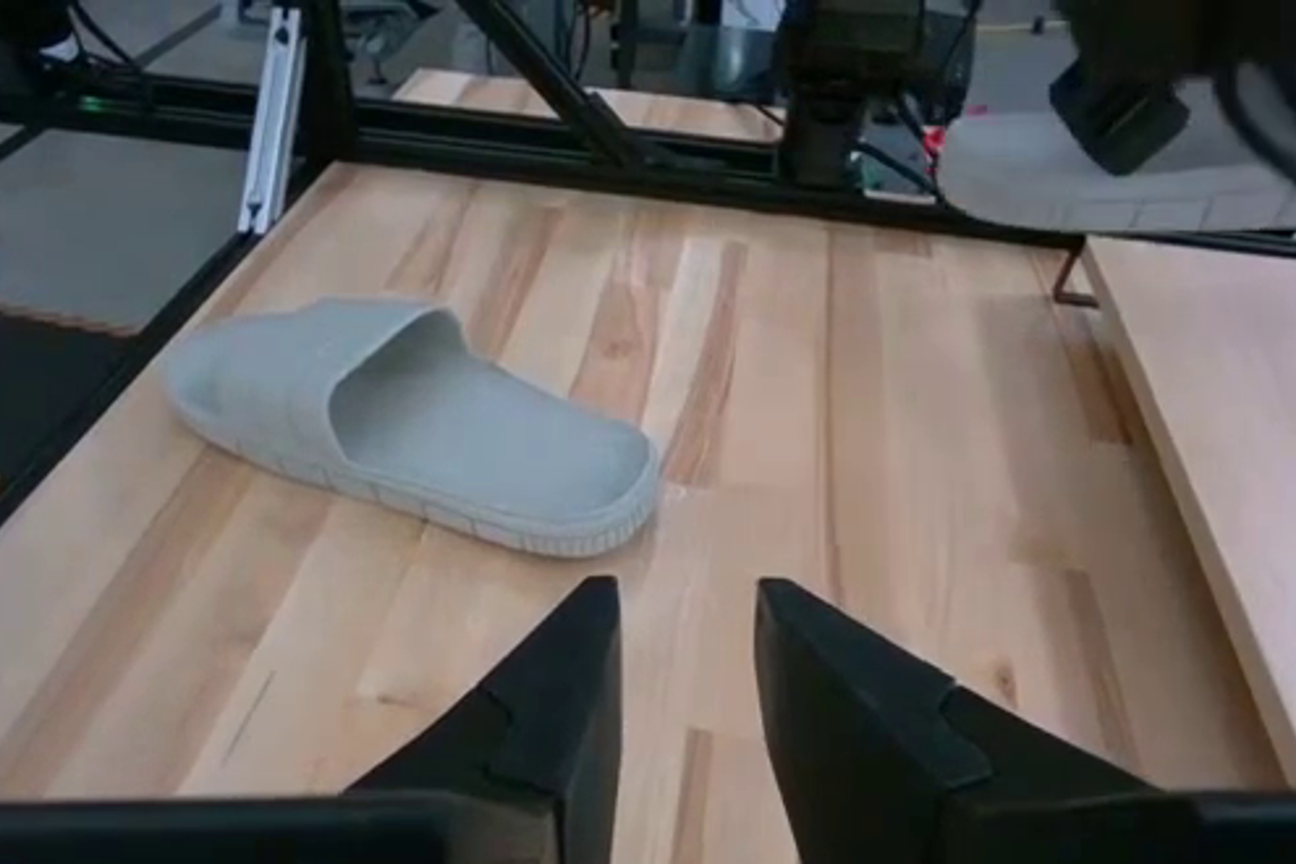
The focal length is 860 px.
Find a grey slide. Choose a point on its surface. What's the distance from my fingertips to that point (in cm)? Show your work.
Where the fingertips would meet: at (710, 610), depth ~ 10.9 cm
Grey slide: at (344, 391), depth ~ 39.1 cm
Forward = object depth - fingertip depth = 39.1 - 10.9 = 28.2 cm
Right of the fingertips ~ -14.1 cm
Down from the fingertips ~ -5.2 cm
Distance = sqrt(forward**2 + right**2 + down**2) = sqrt(28.2**2 + (-14.1)**2 + (-5.2)**2) = 32.0 cm
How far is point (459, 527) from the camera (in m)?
0.388
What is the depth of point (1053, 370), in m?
0.502
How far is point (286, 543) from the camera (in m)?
0.386
